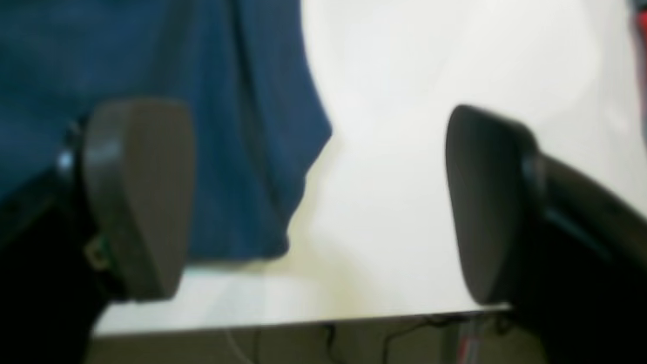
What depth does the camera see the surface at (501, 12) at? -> 22.1 cm
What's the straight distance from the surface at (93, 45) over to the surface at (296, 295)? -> 12.3 cm
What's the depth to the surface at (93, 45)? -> 15.9 cm
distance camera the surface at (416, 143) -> 21.2 cm
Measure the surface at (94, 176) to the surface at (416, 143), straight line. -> 16.0 cm
